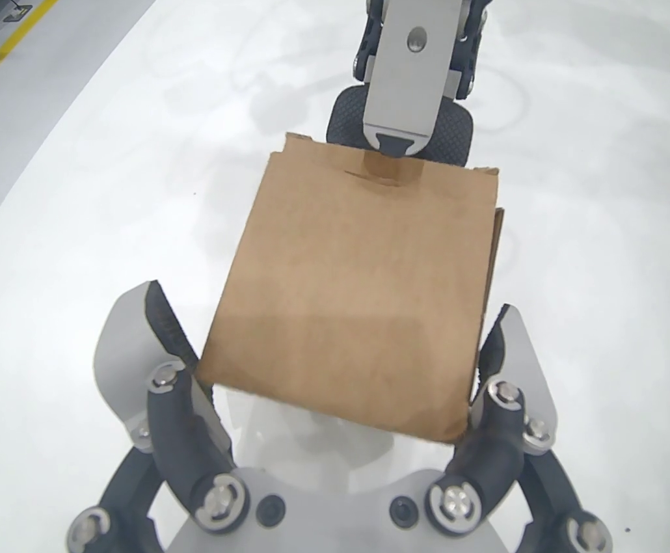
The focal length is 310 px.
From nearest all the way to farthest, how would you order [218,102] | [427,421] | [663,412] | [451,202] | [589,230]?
[427,421] < [451,202] < [663,412] < [589,230] < [218,102]

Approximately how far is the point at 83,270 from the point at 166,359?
0.515ft

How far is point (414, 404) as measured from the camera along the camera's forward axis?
3.52 inches

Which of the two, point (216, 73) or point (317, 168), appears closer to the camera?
point (317, 168)

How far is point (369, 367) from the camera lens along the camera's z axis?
9.3 centimetres

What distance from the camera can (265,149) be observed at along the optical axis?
0.728 ft

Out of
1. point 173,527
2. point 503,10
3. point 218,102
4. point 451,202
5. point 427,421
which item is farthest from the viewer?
point 503,10

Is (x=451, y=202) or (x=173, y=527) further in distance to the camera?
(x=173, y=527)

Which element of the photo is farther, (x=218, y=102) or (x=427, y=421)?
(x=218, y=102)

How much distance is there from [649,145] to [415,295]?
282mm

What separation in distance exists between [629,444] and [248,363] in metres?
0.210

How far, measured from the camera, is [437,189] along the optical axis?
0.365ft

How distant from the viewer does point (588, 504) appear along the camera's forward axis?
5.66 inches

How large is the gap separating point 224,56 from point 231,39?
2.2 centimetres

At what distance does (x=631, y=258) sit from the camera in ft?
0.640

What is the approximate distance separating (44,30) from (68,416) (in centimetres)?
196.9

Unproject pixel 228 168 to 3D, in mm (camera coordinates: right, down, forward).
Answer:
(-73, -74, 216)

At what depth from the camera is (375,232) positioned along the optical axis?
112mm

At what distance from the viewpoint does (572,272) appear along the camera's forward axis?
191mm

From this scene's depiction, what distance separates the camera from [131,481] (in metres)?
0.072

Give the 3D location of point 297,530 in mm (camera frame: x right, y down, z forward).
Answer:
(-7, 46, 52)

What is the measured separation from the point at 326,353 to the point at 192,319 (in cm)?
11.4

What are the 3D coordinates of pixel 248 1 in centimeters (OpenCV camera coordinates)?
(-7.8, -25.0, 28.2)
